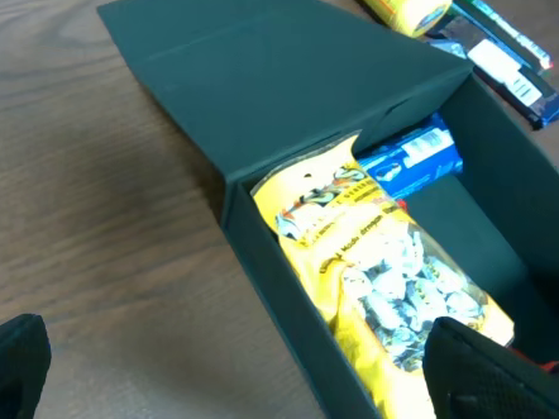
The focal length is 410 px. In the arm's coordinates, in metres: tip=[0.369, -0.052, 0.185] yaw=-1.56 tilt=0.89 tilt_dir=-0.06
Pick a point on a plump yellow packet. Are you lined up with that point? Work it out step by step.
Plump yellow packet: pixel (383, 281)
Spot straight below the gripper: (204, 366)
Offset right in the picture ≈ 0.096 m
Offset up in the picture ≈ 0.043 m
Picture right, in the arm's axes = (cos(yaw), sin(yaw)) = (cos(-1.56), sin(-1.56)) = (0.011, -1.000)
Picture up, in the arm's axes = (-sin(yaw), cos(yaw)) = (1.000, 0.011)
Move = offset right × picture right + offset up × picture up = 0.096 × (0.011, -1.000) + 0.043 × (1.000, 0.011) = (0.044, -0.096) m
Target = tip + move = (0.369, -0.052) + (0.044, -0.096) = (0.413, -0.148) m
Length of the move = √(0.044² + (-0.096)²) = 0.106 m
Lined up (within 0.02 m)? 0.106 ≥ 0.02, so no
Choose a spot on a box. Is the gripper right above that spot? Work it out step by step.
Box: pixel (276, 75)
Spot straight below the gripper: (204, 366)
Offset right in the picture ≈ 0.045 m
Offset up in the picture ≈ 0.205 m
Picture right, in the arm's axes = (cos(yaw), sin(yaw)) = (cos(-1.56), sin(-1.56)) = (0.011, -1.000)
Picture up, in the arm's axes = (-sin(yaw), cos(yaw)) = (1.000, 0.011)
Move = offset right × picture right + offset up × picture up = 0.045 × (0.011, -1.000) + 0.205 × (1.000, 0.011) = (0.205, -0.043) m
Target = tip + move = (0.369, -0.052) + (0.205, -0.043) = (0.574, -0.095) m
Length of the move = √(0.205² + (-0.043)²) = 0.209 m
Lined up (within 0.02 m)? 0.209 ≥ 0.02, so no
